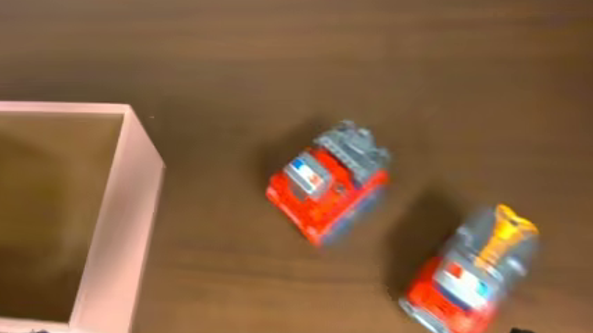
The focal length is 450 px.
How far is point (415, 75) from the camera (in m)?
0.492
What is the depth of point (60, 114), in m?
0.403
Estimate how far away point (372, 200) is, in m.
0.431
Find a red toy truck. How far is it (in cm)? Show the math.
Location: (328, 186)
Opposite edges: (291, 220), (373, 141)
Apparent size = √((373 - 291)² + (220 - 141)²) = 114 px
Actual size ≈ 10.0 cm
Distance = focal length · actual size / apparent size = 450 · 10.0 / 114 = 39.5 cm
